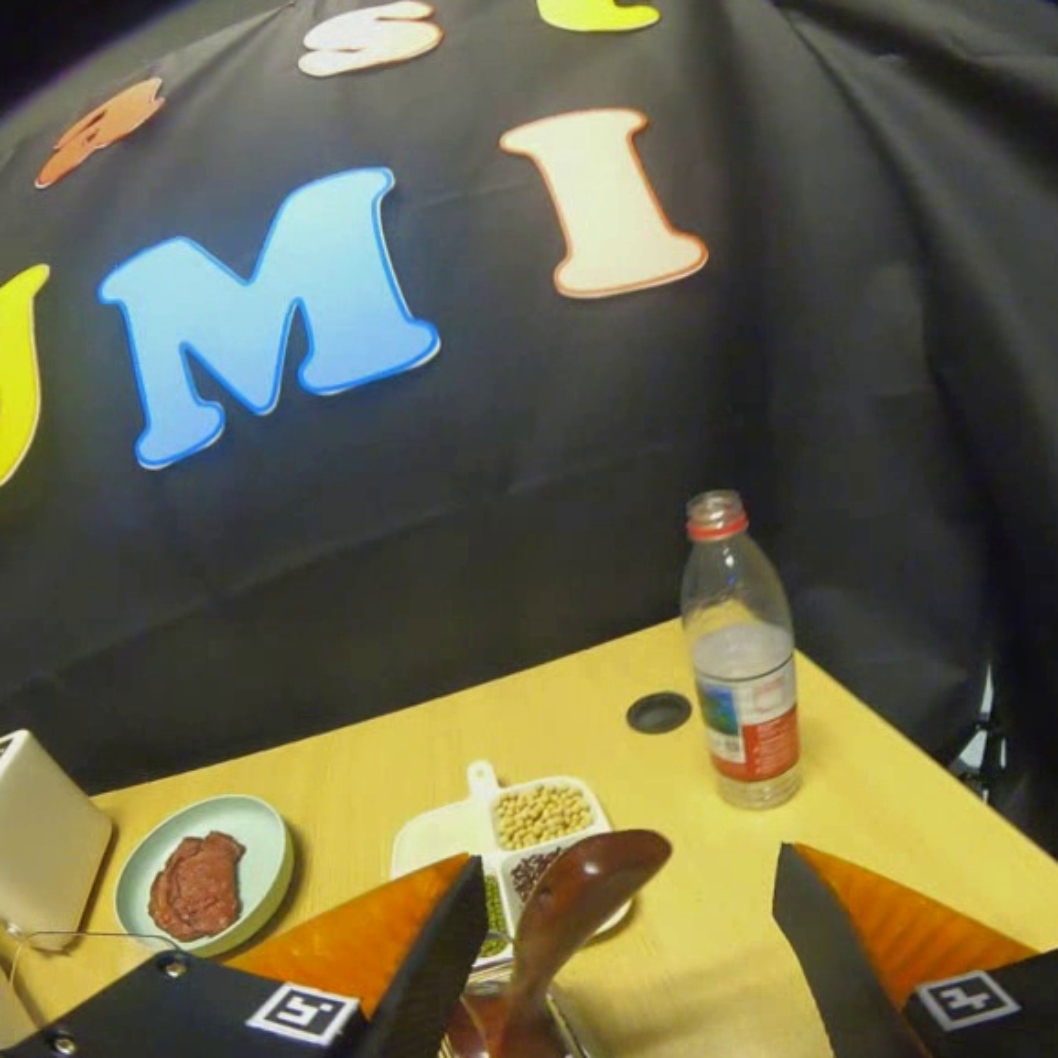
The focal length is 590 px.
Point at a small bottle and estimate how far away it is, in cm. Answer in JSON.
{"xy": [733, 597], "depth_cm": 28.6}
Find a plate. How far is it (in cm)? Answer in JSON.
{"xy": [237, 817], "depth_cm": 40.4}
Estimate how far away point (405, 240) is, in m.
0.434
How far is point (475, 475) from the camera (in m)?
0.536
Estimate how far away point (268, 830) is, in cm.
38.6
